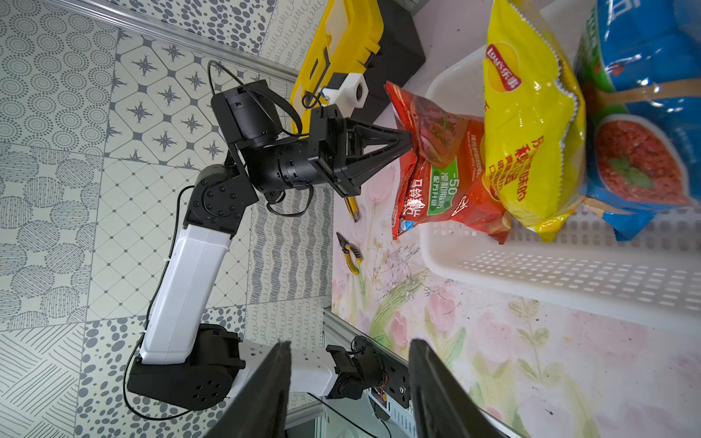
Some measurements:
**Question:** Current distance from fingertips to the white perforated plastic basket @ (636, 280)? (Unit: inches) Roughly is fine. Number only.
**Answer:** 11

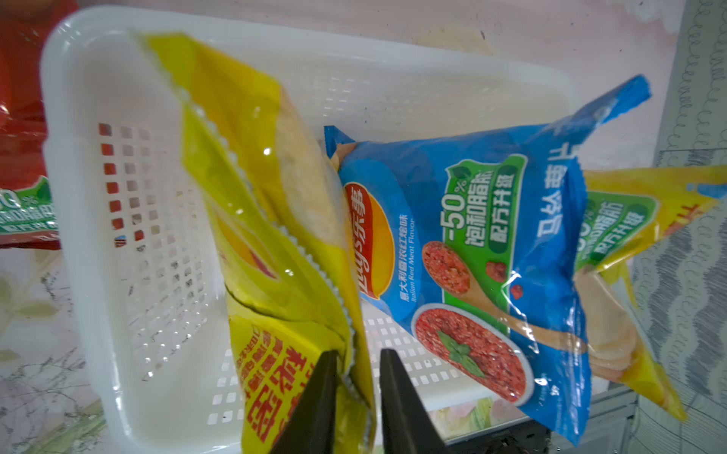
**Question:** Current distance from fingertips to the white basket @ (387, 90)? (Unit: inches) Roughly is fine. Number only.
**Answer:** 6

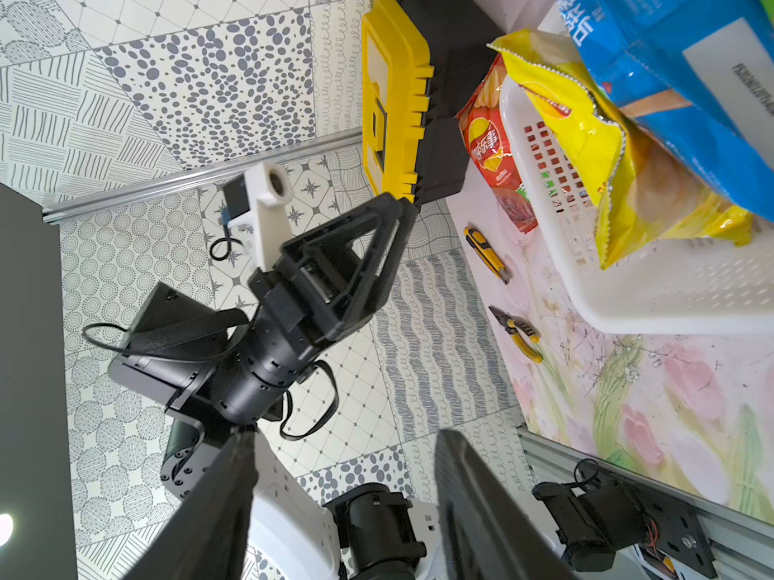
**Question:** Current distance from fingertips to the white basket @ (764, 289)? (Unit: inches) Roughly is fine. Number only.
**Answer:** 13

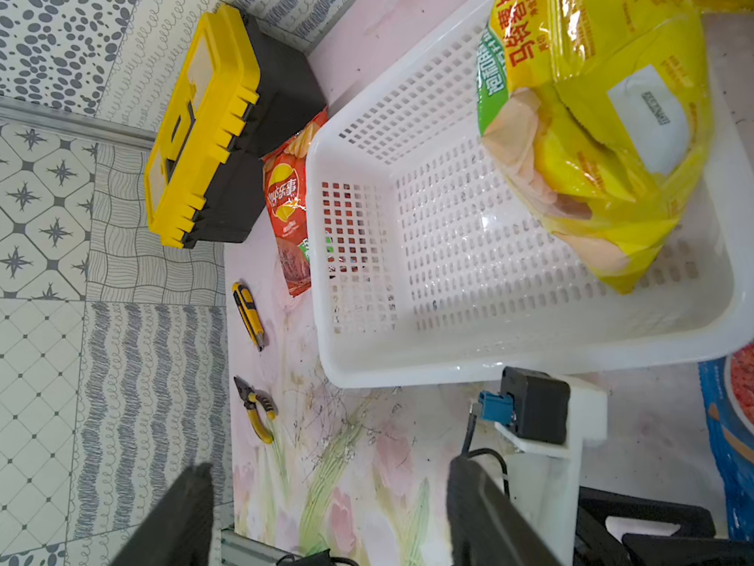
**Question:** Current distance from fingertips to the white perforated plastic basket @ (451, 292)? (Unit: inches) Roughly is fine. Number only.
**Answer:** 15

